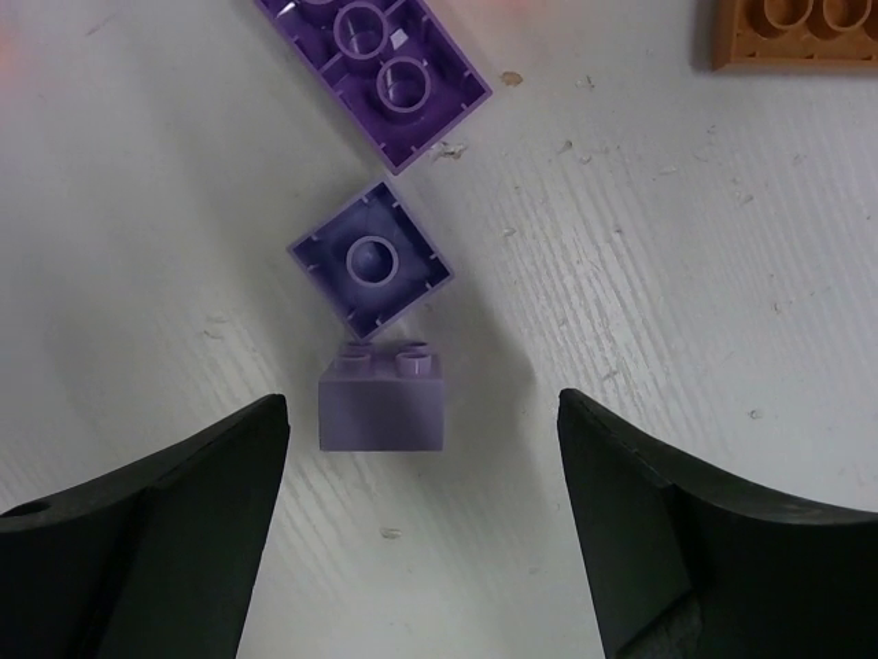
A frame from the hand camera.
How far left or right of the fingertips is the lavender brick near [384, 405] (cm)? 0.9 centimeters left.
